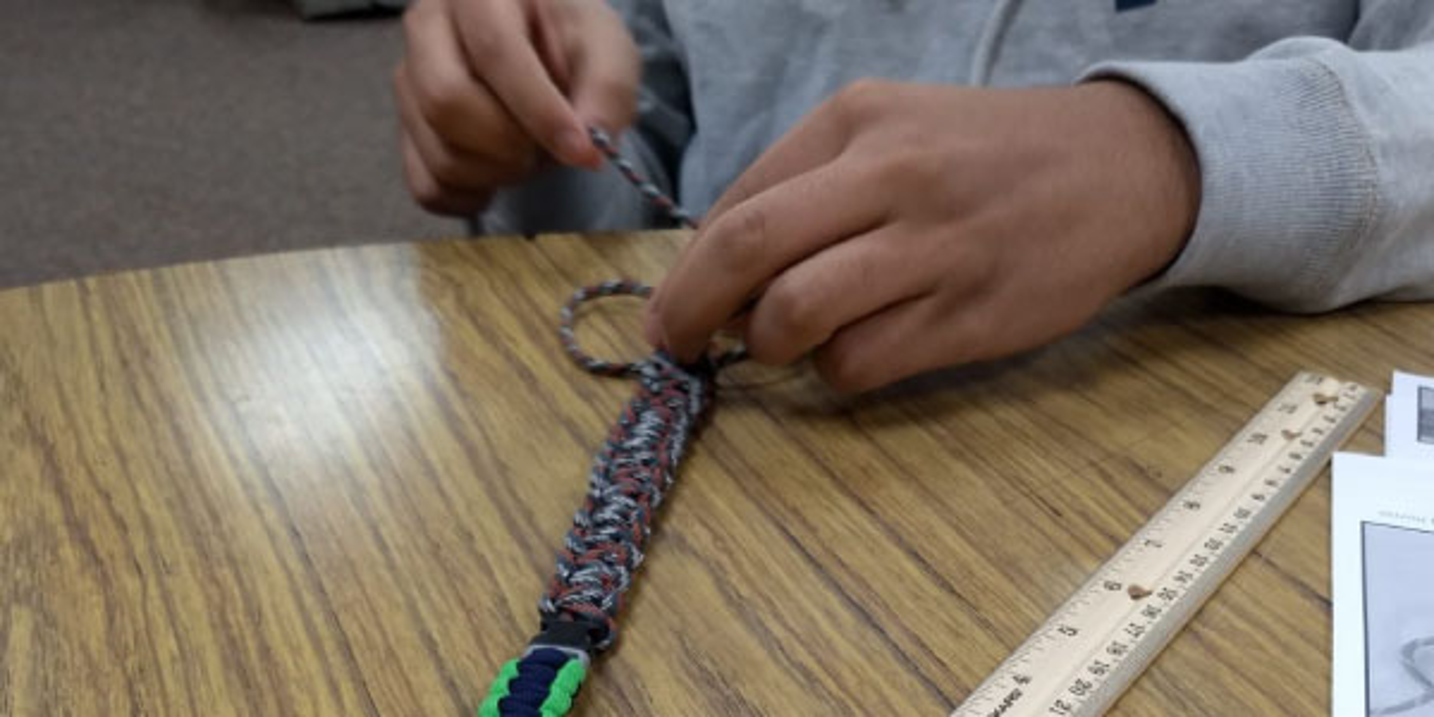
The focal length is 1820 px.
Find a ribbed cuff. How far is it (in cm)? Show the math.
Location: (1265, 175)
Edges: (1220, 65), (1322, 307)
Span in the image = √((1322 − 1220)² + (307 − 65)²) = 263 px
True span ≈ 7.5 cm
Depth = focal length × true span ÷ span in the image = 1820 × 7.5 ÷ 263 = 51.9 cm
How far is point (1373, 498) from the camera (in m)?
0.49
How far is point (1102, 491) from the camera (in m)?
0.49
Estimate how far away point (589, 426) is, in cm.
51.9
